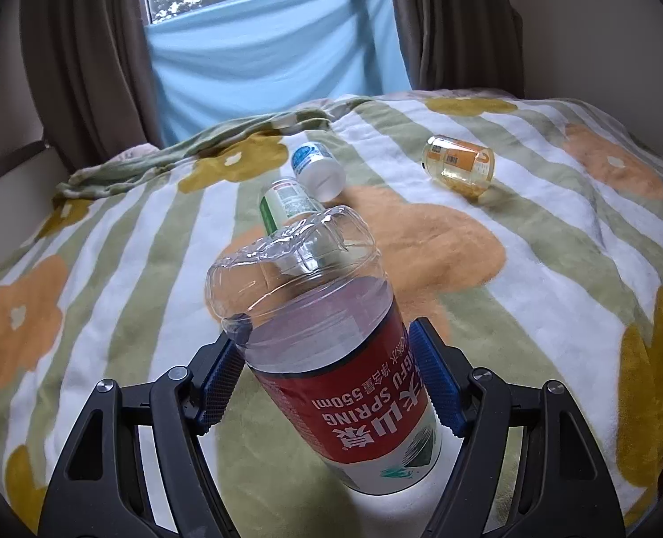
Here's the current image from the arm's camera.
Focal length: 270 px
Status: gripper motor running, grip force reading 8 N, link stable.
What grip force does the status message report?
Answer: 8 N
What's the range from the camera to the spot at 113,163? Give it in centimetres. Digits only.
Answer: 58.8
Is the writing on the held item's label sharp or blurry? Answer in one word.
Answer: Sharp
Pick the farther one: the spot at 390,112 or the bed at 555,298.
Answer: spot at 390,112
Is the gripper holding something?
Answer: Yes, a clear plastic bottle.
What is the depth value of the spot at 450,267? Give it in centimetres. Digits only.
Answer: 23.2
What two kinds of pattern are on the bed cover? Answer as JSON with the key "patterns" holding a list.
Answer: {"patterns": ["stripes", "flowers"]}
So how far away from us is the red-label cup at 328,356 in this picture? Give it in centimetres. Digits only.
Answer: 8.0
